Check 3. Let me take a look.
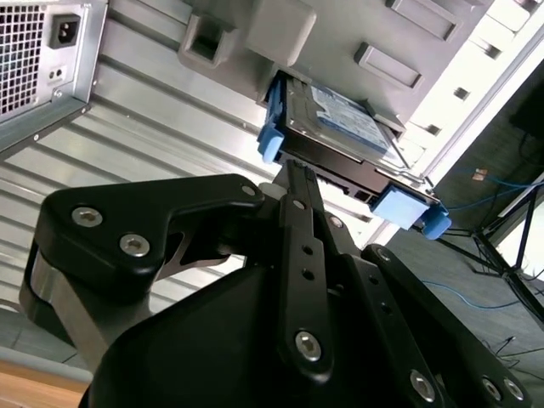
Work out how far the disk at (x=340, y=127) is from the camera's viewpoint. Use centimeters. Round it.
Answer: 21 cm
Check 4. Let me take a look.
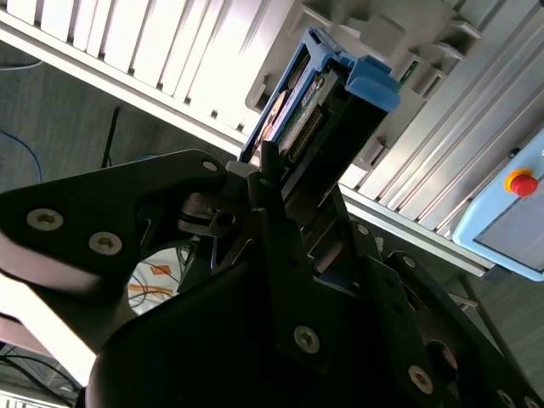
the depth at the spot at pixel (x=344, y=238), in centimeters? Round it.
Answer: 12 cm
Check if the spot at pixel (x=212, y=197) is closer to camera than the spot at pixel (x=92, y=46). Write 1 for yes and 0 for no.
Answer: 1
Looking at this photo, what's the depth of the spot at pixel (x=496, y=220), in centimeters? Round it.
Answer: 49 cm
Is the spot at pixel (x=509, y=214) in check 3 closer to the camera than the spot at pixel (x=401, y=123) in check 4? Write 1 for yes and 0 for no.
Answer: 0
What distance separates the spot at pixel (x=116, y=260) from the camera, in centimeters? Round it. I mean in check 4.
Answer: 7 cm
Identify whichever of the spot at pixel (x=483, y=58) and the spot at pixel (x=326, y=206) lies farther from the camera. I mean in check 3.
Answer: The spot at pixel (x=326, y=206)
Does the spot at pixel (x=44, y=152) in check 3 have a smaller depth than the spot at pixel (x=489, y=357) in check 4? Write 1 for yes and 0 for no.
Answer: 0
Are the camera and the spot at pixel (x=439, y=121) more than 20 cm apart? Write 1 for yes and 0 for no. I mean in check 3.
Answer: 1
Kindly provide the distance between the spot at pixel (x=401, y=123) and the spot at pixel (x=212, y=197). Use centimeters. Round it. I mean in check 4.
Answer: 41 cm
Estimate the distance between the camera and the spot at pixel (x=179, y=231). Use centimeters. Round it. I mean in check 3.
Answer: 9 cm
